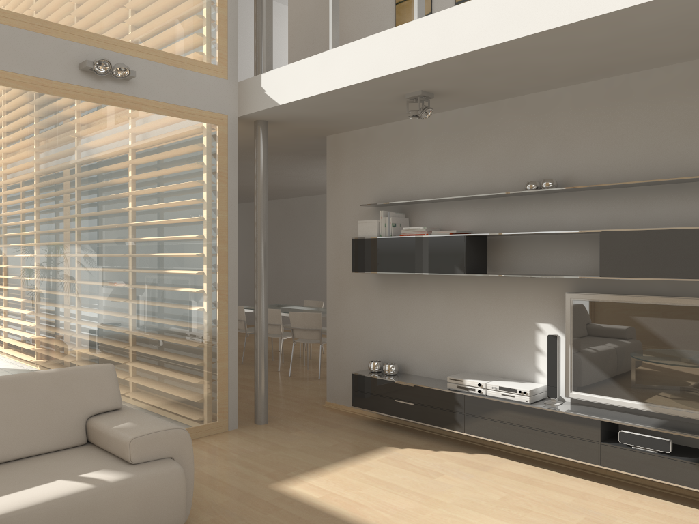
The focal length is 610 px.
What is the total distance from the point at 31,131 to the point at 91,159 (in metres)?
0.43

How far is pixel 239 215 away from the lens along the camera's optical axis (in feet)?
44.7

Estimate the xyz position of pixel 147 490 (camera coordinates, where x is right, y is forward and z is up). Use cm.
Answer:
(-100, 299, -113)

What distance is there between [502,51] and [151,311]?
10.3ft

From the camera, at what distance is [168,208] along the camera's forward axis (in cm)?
478

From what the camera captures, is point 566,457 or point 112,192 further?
point 112,192

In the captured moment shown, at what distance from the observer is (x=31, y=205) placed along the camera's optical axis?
13.3 ft

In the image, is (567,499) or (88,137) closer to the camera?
(567,499)

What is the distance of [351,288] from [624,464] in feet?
9.38

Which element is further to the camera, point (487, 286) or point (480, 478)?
point (487, 286)

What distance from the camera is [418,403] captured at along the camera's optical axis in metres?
4.87

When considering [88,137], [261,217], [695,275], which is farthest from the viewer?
[261,217]

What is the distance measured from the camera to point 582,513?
11.5 feet

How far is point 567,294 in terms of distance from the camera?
4203 millimetres

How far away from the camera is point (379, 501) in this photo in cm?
369

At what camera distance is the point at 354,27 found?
577cm

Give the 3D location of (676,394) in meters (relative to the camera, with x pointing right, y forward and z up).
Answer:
(2.01, 3.72, -0.81)

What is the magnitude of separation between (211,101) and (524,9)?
8.94 feet

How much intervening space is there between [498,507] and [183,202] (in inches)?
126

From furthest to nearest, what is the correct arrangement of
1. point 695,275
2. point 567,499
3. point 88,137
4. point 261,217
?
1. point 261,217
2. point 88,137
3. point 567,499
4. point 695,275

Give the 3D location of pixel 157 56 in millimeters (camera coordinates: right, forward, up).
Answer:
(-1491, 4697, 1597)

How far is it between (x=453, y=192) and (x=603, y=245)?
146 cm

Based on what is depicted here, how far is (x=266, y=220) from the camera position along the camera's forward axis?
539 cm
